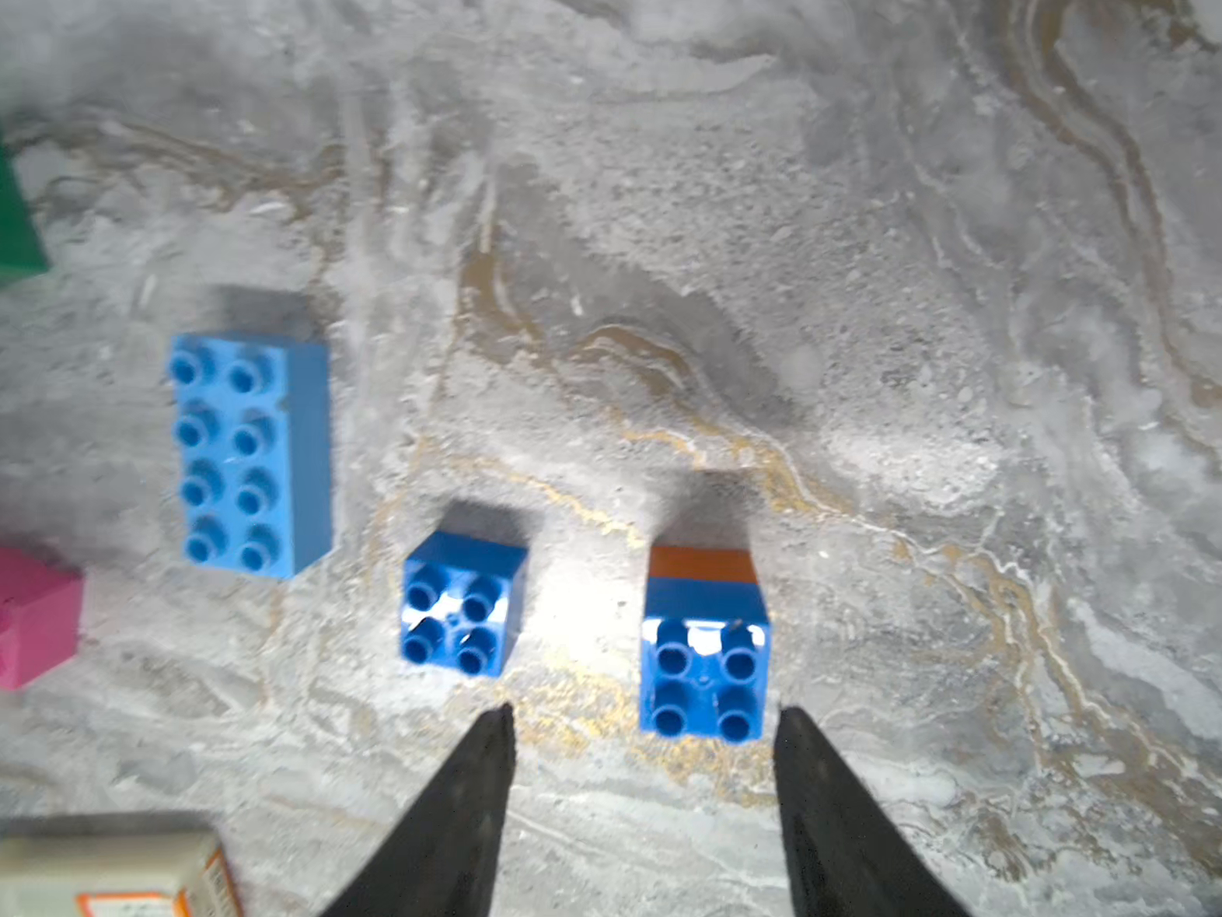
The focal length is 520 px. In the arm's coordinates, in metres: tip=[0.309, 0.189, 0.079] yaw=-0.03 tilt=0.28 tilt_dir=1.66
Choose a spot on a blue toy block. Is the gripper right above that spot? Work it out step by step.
Blue toy block: pixel (703, 673)
Spot straight below the gripper: (654, 647)
Error right in the picture ≈ 0.012 m
Error up in the picture ≈ -0.009 m
Picture right, in the arm's axes = (cos(yaw), sin(yaw)) = (cos(-0.03), sin(-0.03)) = (1.000, -0.030)
Picture up, in the arm's axes = (-sin(yaw), cos(yaw)) = (0.030, 1.000)
Move = error right × picture right + error up × picture up = 0.012 × (1.000, -0.030) + (-0.009) × (0.030, 1.000) = (0.012, -0.009) m
New position = tip + move = (0.309, 0.189) + (0.012, -0.009) = (0.321, 0.180) m
Length of the move = √(0.012² + (-0.009)²) = 0.015 m
Lined up (within 0.02 m)? 0.015 < 0.02, so yes
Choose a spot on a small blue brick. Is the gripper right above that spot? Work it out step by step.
Small blue brick: pixel (462, 606)
Spot straight below the gripper: (654, 647)
Error right in the picture ≈ -0.055 m
Error up in the picture ≈ -0.002 m
Picture right, in the arm's axes = (cos(yaw), sin(yaw)) = (cos(-0.03), sin(-0.03)) = (1.000, -0.030)
Picture up, in the arm's axes = (-sin(yaw), cos(yaw)) = (0.030, 1.000)
Move = error right × picture right + error up × picture up = -0.055 × (1.000, -0.030) + (-0.002) × (0.030, 1.000) = (-0.055, 0.000) m
New position = tip + move = (0.309, 0.189) + (-0.055, 0.000) = (0.254, 0.189) m
Length of the move = √((-0.055)² + 0.000²) = 0.055 m
Lined up (within 0.02 m)? 0.055 ≥ 0.02, so no
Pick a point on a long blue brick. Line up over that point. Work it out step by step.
Long blue brick: pixel (249, 456)
Spot straight below the gripper: (654, 647)
Error right in the picture ≈ -0.111 m
Error up in the picture ≈ 0.038 m
Picture right, in the arm's axes = (cos(yaw), sin(yaw)) = (cos(-0.03), sin(-0.03)) = (1.000, -0.030)
Picture up, in the arm's axes = (-sin(yaw), cos(yaw)) = (0.030, 1.000)
Move = error right × picture right + error up × picture up = -0.111 × (1.000, -0.030) + 0.038 × (0.030, 1.000) = (-0.110, 0.041) m
New position = tip + move = (0.309, 0.189) + (-0.110, 0.041) = (0.199, 0.230) m
Length of the move = √((-0.110)² + 0.041²) = 0.117 m
Lined up already (within 0.02 m)? 0.117 ≥ 0.02, so no
